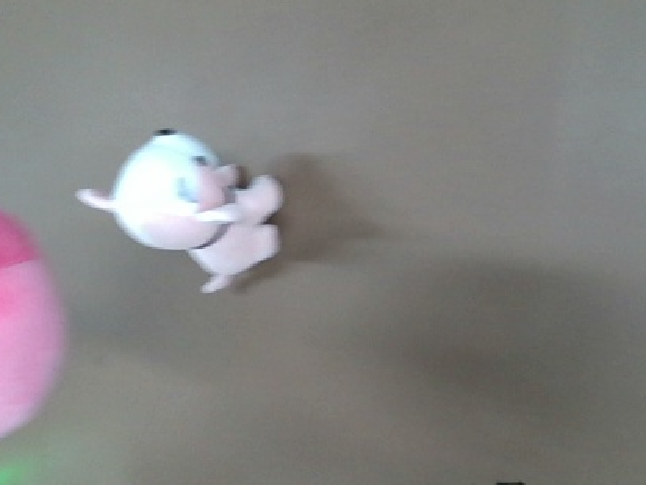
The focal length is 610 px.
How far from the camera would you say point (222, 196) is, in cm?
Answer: Close to 60.4 cm.
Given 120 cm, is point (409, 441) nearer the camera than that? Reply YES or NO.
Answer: YES
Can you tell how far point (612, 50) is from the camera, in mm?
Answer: That's 519 mm.
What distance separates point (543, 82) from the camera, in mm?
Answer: Point (543, 82) sits about 549 mm away.
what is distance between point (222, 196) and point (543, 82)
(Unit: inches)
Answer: Roughly 12.6 in.
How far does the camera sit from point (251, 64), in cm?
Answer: It's about 69.5 cm away.
